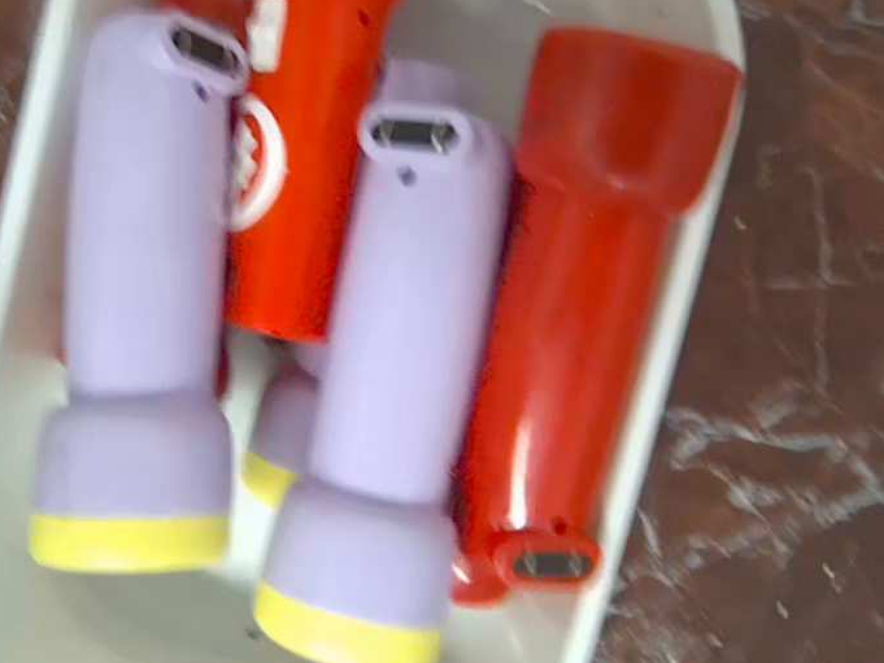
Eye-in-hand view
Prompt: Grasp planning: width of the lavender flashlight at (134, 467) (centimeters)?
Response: 4 cm

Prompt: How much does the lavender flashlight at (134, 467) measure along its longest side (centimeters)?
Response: 12 cm

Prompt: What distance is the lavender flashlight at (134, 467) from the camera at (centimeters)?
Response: 19 cm

